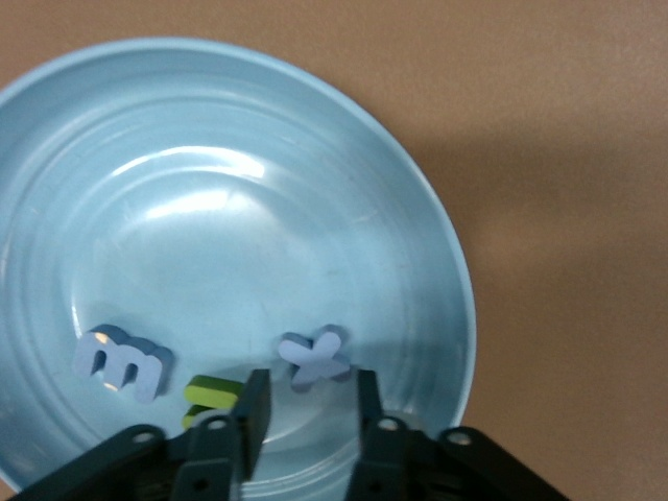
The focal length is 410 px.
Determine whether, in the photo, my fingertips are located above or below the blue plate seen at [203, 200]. The fingertips appear below the blue plate seen at [203, 200] in the photo.
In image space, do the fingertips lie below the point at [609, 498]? No.
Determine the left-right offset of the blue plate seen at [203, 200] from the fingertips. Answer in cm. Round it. Roughly 4 centimeters to the left for the blue plate seen at [203, 200].
